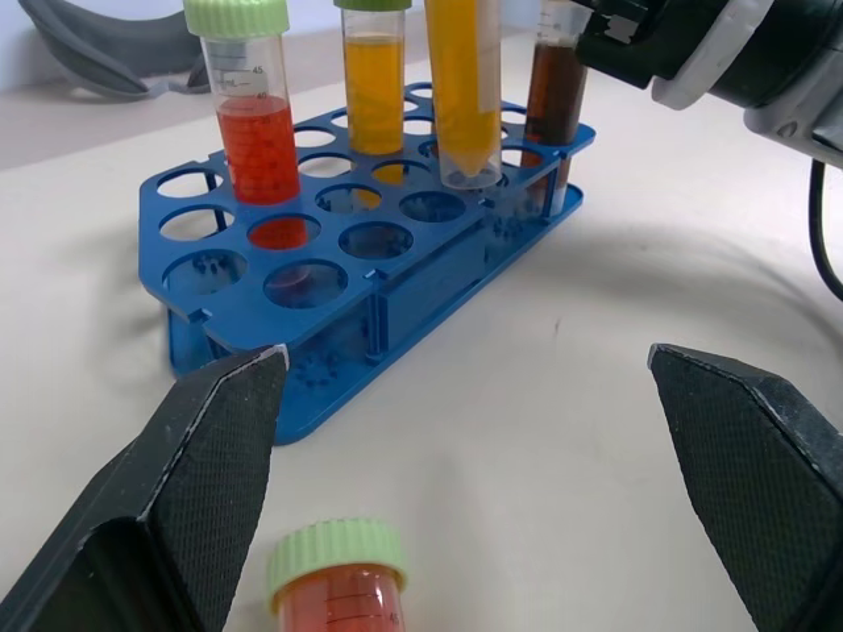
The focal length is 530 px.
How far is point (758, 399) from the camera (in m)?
0.071
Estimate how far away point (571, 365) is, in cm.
21.1
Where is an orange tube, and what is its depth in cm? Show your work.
Location: (376, 87)
Edge pixels: (345, 77), (403, 77)
Apparent span = 403 - 345 = 58 px
Actual span ≈ 2.7 cm
Depth = focal length × actual span / apparent span = 530 × 2.7 / 58 = 24.7 cm
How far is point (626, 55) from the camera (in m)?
0.176
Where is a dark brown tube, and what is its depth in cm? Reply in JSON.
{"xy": [556, 92], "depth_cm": 26.0}
